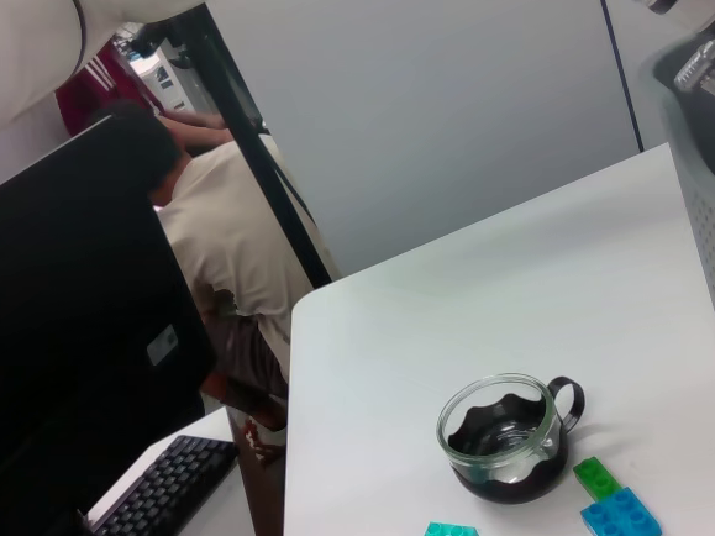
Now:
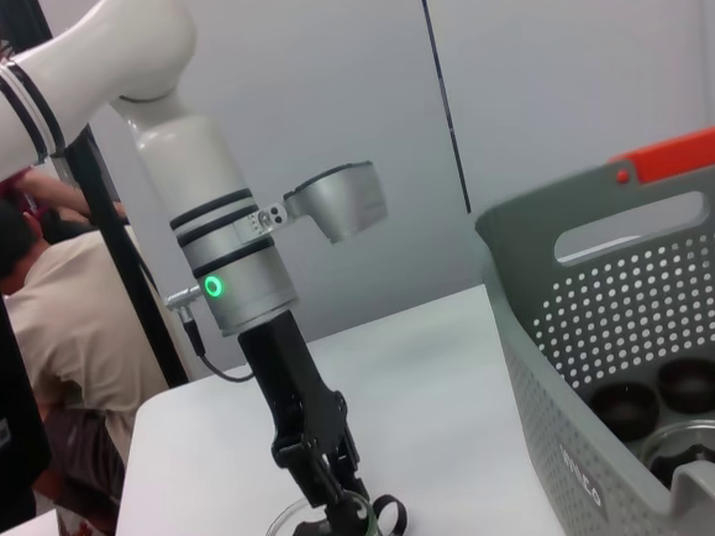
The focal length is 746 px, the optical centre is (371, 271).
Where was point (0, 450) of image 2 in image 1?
[169, 354]
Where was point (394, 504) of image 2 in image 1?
[570, 386]
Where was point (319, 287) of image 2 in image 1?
[458, 175]
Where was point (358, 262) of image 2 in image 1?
[498, 144]
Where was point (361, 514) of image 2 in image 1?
[535, 397]
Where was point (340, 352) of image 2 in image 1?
[488, 238]
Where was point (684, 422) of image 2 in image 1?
out of view
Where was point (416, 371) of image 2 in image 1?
[574, 250]
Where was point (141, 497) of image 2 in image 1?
[307, 388]
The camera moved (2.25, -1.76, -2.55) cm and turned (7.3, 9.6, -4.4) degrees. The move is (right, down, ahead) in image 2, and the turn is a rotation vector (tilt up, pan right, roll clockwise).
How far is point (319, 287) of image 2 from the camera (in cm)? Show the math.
Same point in image 1: (458, 175)
Lens distortion: small
Without the rotation = (458, 175) rotated by (-7.3, -9.6, 4.4) degrees = (336, 273)
Parallax in x = 336 − 319 = 17 px
Pixels from centre = 336 − 371 = -35 px
Depth = (focal length × move right − pixels from centre × move ahead) ÷ parallax = (746 × 2.25 − (-35) × (-2.55)) ÷ 17 = (1678.5 − 89.25) ÷ 17 = 1589.25 ÷ 17 = 93.5 cm
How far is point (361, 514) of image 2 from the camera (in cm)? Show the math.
Same point in image 1: (535, 397)
Lens distortion: small
Without the rotation = (535, 397) rotated by (-7.3, -9.6, 4.4) degrees = (397, 501)
Parallax in x = 397 − 361 = 36 px
Pixels from centre = 397 − 371 = 26 px
Depth = (focal length × move right − pixels from centre × move ahead) ÷ parallax = (746 × 2.25 − 26 × (-2.55)) ÷ 36 = (1678.5 − (-66.3)) ÷ 36 = 1744.8 ÷ 36 = 48.5 cm
